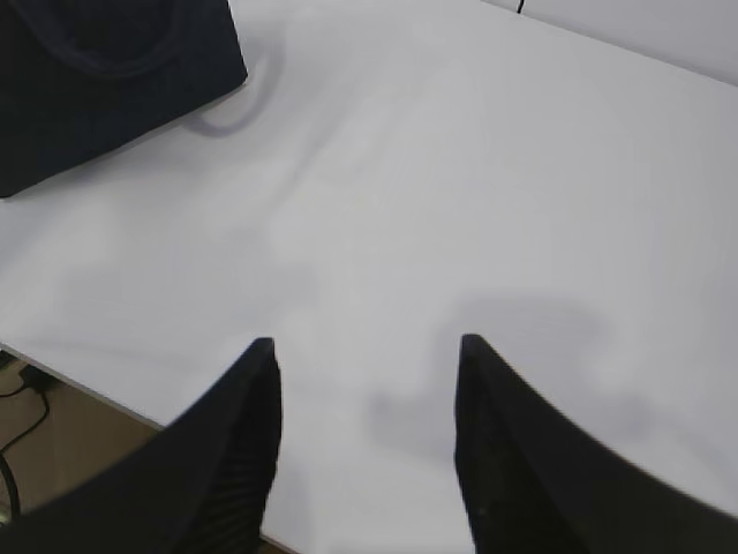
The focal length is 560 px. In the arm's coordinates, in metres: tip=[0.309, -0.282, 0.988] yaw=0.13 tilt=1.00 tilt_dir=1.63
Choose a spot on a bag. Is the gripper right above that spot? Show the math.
Bag: at (98, 72)
Spot straight below the gripper: (317, 531)
Error right in the image ≈ -0.160 m
Error up in the image ≈ 0.277 m
Image right, in the arm's axes = (cos(yaw), sin(yaw)) = (cos(0.13), sin(0.13)) = (0.992, 0.130)
Image up, in the arm's axes = (-sin(yaw), cos(yaw)) = (-0.130, 0.992)
Move = error right · image right + error up · image up = -0.160 · (0.992, 0.130) + 0.277 · (-0.130, 0.992) = (-0.195, 0.254) m
Target = tip + move = (0.309, -0.282) + (-0.195, 0.254) = (0.114, -0.028) m
Length of the move = √((-0.195)² + 0.254²) = 0.320 m
Lined up (within 0.02 m)? 0.320 ≥ 0.02, so no
